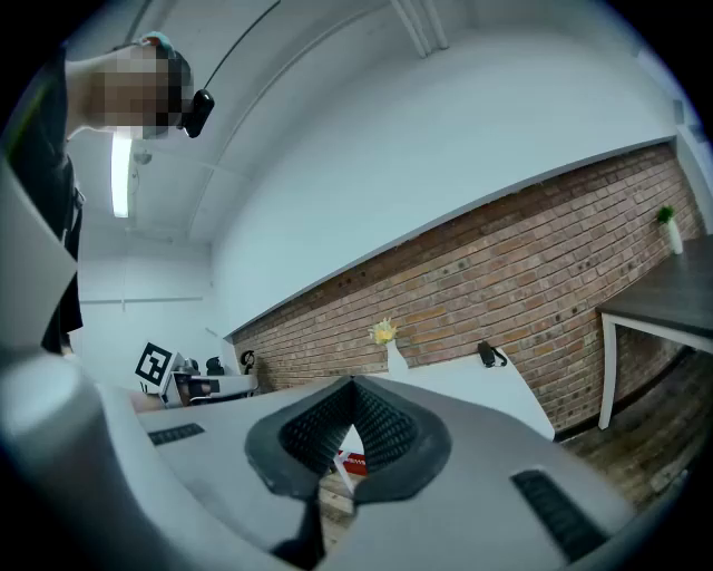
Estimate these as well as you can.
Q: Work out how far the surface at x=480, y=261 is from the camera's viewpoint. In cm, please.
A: about 69.5 cm
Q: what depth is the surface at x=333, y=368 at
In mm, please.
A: about 1136 mm
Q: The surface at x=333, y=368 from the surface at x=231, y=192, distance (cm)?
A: about 236.2 cm
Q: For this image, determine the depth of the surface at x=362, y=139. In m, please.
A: about 0.866 m
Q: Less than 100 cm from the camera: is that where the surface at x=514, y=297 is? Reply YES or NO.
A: YES
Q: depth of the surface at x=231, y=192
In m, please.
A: about 1.674 m
